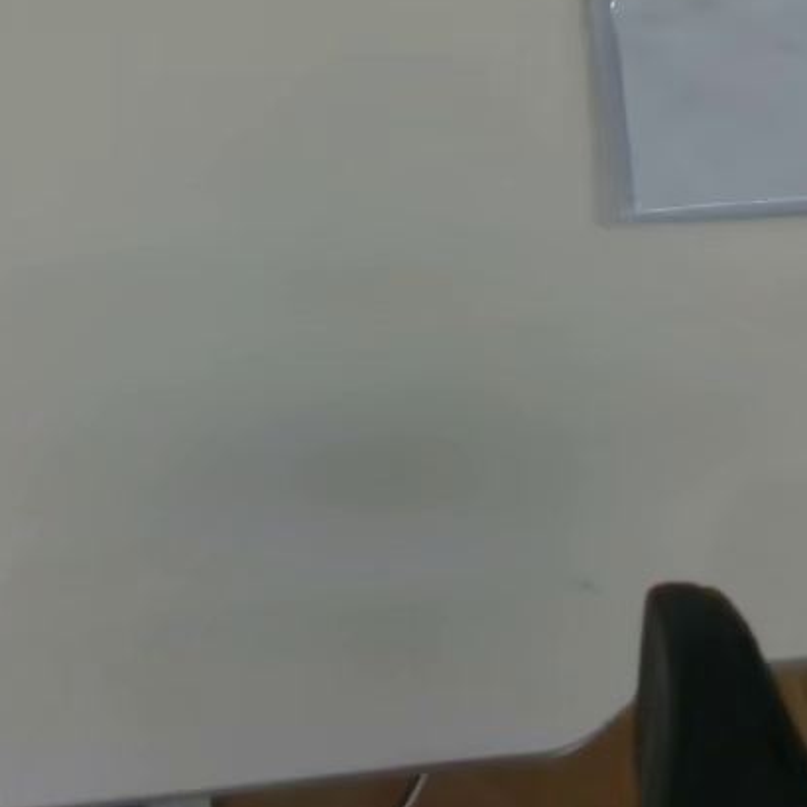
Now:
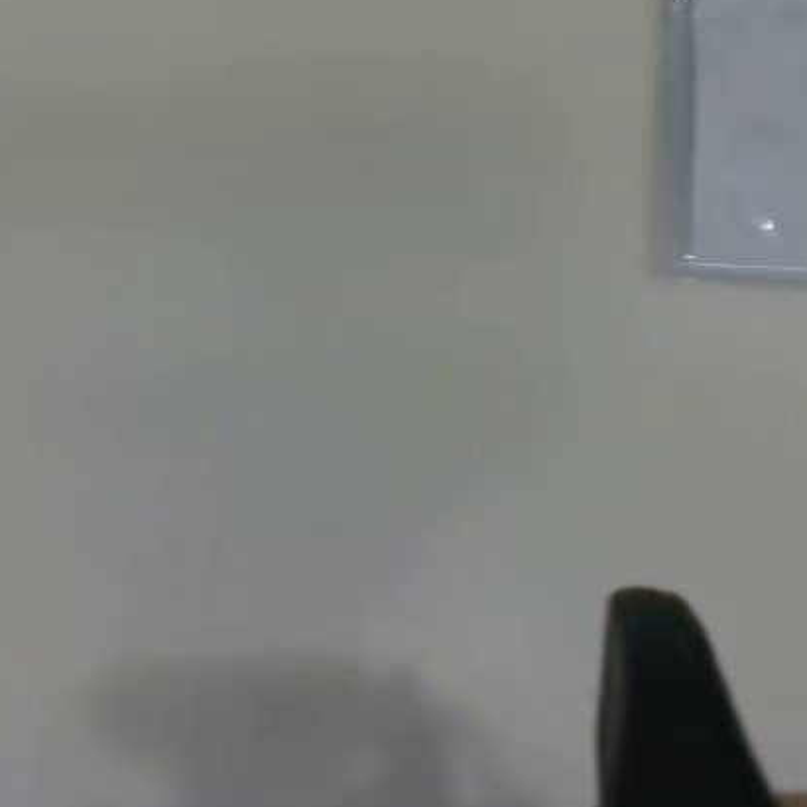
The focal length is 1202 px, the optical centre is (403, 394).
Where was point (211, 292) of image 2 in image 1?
[201, 280]
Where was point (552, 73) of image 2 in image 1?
[490, 75]
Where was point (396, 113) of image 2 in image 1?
[355, 120]
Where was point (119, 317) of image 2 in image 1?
[119, 309]
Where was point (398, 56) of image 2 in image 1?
[352, 76]
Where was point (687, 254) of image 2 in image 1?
[633, 205]
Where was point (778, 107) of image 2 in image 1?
[696, 79]
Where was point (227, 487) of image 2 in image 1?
[229, 442]
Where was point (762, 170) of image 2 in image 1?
[690, 130]
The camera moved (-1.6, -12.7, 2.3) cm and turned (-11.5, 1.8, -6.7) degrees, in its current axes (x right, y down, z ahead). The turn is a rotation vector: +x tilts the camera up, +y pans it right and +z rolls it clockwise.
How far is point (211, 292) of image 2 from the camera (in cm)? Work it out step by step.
Same point in image 1: (201, 280)
Lens distortion: small
Corrected for the turn = (201, 280) rotated by (11.5, -1.8, 6.7) degrees = (182, 1)
Disparity in y = 1 - 292 = -291 px
Pixels from centre = 1 - 394 = -393 px
Depth = (focal length * move down - pixels from centre * move ahead) / disparity = (1202 * (-12.7) - (-393) * 2.3) / (-291) = (-15265.4 - (-903.9)) / (-291) = -14361.5 / (-291) = 49.4 cm
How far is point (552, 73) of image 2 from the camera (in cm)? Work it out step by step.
Same point in image 1: (490, 75)
Lens distortion: small
Corrected for the turn = (490, 75) rotated by (11.5, -1.8, 6.7) degrees = (512, -188)
Disparity in y = -188 - 73 = -261 px
Pixels from centre = -188 - 394 = -582 px
Depth = (focal length * move down - pixels from centre * move ahead) / disparity = (1202 * (-12.7) - (-582) * 2.3) / (-261) = (-15265.4 - (-1338.6)) / (-261) = -13926.8 / (-261) = 53.4 cm
